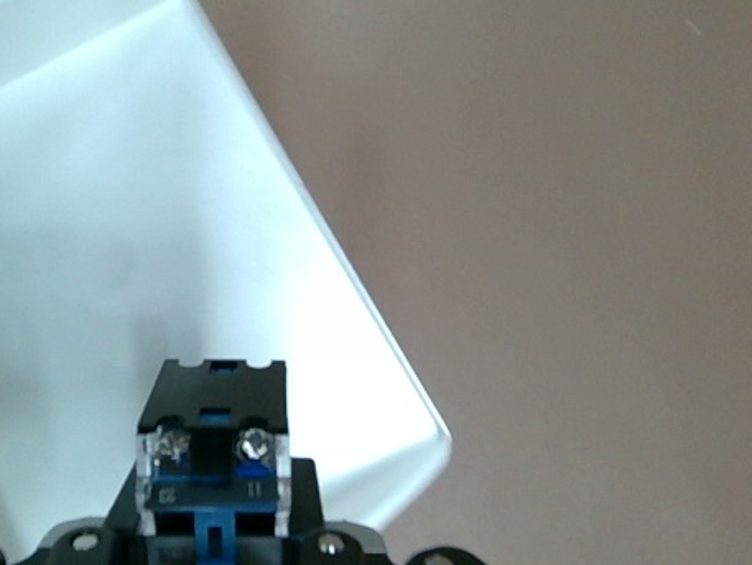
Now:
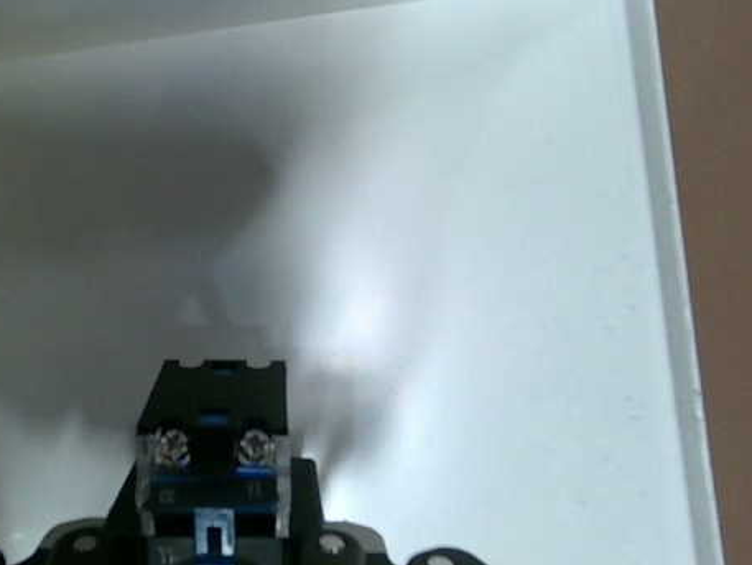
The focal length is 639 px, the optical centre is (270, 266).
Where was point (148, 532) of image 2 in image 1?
on the gripper
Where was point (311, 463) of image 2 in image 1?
on the gripper
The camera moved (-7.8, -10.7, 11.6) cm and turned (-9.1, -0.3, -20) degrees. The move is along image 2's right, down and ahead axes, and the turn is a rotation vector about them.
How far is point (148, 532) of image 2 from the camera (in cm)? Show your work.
In image 1: it moves with the camera, so can't triangulate
Depth by eye ≈ 12.0 cm
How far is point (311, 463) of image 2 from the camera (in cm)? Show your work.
In image 1: it moves with the camera, so can't triangulate
Depth by eye ≈ 15.1 cm
